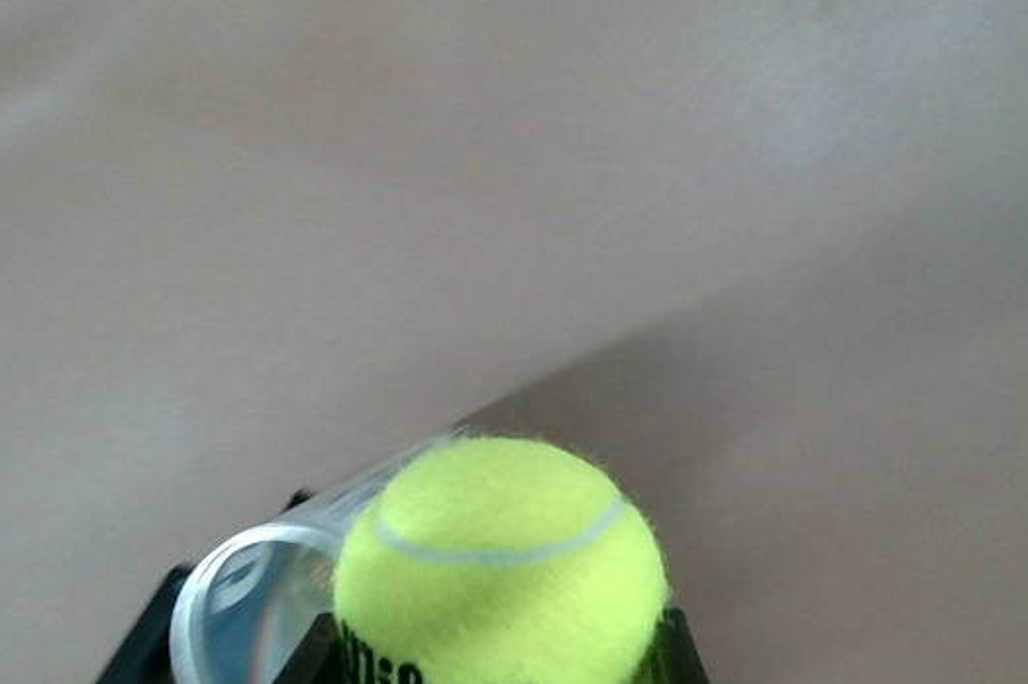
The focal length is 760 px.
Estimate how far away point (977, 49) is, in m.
0.372
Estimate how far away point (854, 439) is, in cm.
40.6
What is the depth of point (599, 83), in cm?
39.1
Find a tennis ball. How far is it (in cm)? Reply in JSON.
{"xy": [499, 588], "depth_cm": 12.2}
